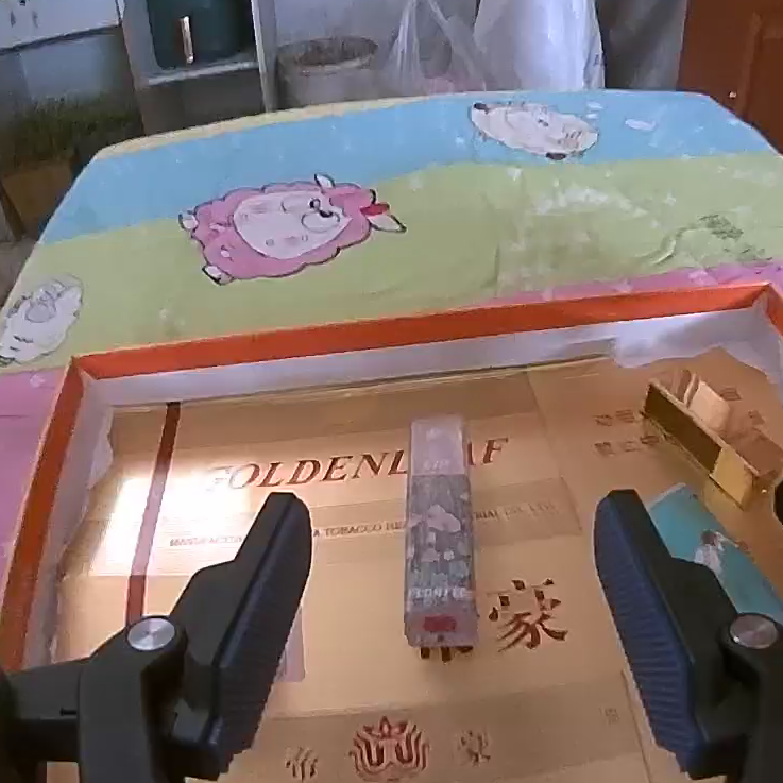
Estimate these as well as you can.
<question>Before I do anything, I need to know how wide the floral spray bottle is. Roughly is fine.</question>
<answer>For the floral spray bottle, the width is 2 centimeters.</answer>
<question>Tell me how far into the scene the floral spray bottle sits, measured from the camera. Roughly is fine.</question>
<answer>The camera depth at the floral spray bottle is 18 centimeters.</answer>
